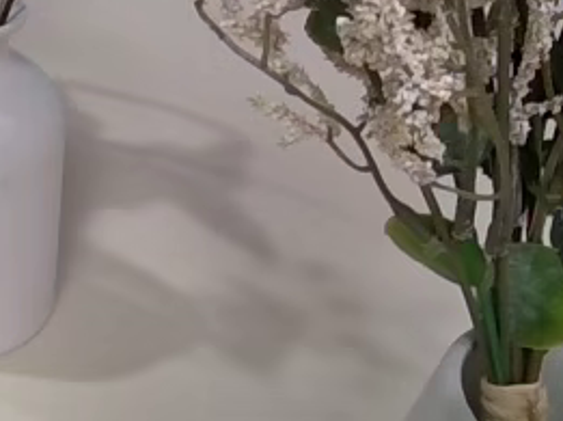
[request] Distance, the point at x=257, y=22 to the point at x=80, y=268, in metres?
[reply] Roughly 0.238 m.
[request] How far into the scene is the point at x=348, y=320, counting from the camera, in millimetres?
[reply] Roughly 390 mm.
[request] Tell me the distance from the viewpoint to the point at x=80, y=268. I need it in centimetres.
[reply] Roughly 39.1 cm.
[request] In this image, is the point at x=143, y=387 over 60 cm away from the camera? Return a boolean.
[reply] False
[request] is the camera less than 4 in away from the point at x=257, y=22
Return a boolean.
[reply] False
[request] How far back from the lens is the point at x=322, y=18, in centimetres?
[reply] Roughly 16.8 cm.
